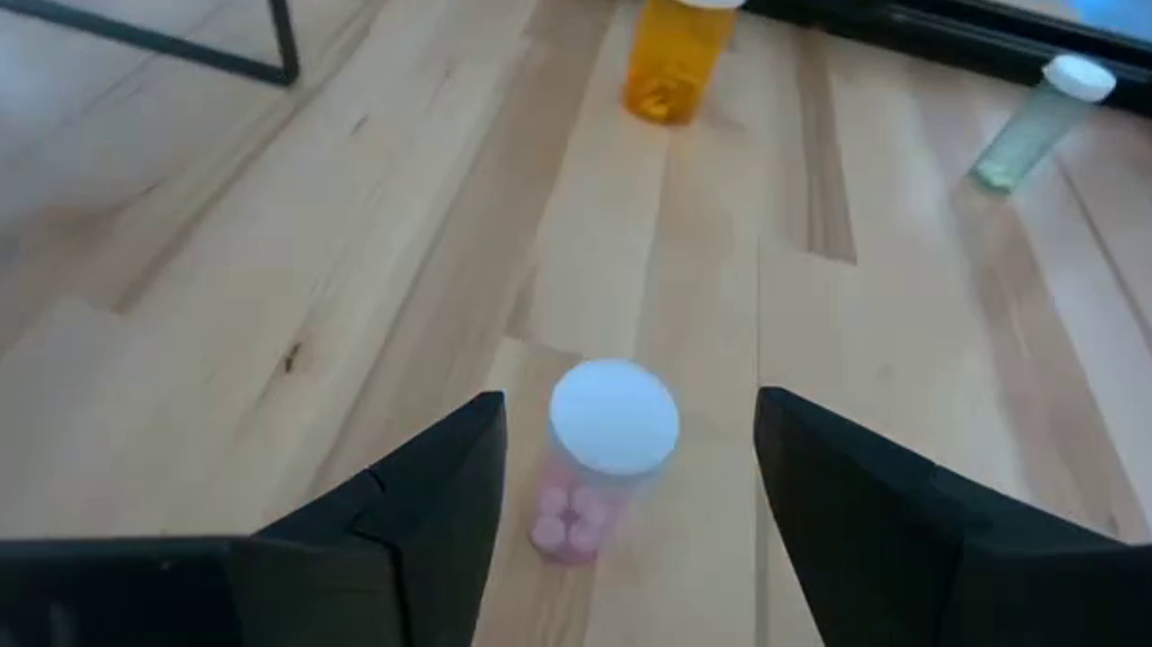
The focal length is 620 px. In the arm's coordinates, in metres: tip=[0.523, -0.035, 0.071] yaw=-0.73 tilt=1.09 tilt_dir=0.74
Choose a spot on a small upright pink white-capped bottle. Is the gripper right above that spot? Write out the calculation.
Small upright pink white-capped bottle: pixel (604, 459)
Spot straight below the gripper: (614, 451)
Error right in the picture ≈ -0.002 m
Error up in the picture ≈ -0.002 m
Picture right, in the arm's axes = (cos(yaw), sin(yaw)) = (cos(-0.73), sin(-0.73)) = (0.745, -0.667)
Picture up, in the arm's axes = (-sin(yaw), cos(yaw)) = (0.667, 0.745)
Move = error right × picture right + error up × picture up = -0.002 × (0.745, -0.667) + (-0.002) × (0.667, 0.745) = (-0.003, 0.000) m
Goal = tip + move = (0.523, -0.035) + (-0.003, 0.000) = (0.520, -0.035) m
Distance to move = √((-0.003)² + 0.000²) = 0.003 m
Lined up (within 0.02 m)? 0.003 < 0.02, so yes
